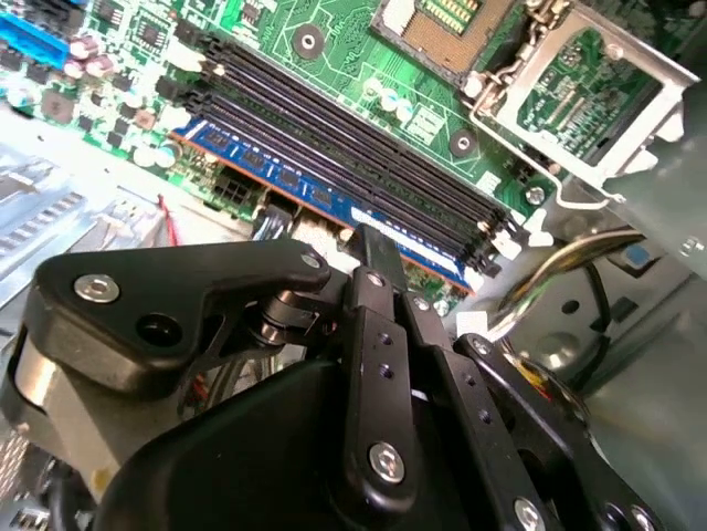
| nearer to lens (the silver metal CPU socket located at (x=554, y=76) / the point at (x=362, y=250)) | point at (x=362, y=250) |
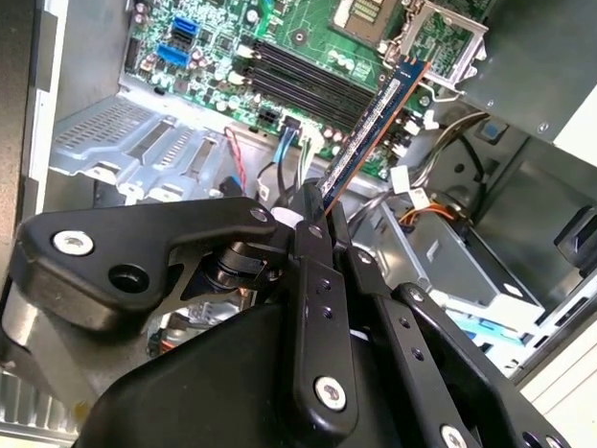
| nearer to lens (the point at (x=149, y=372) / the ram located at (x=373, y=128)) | point at (x=149, y=372) |
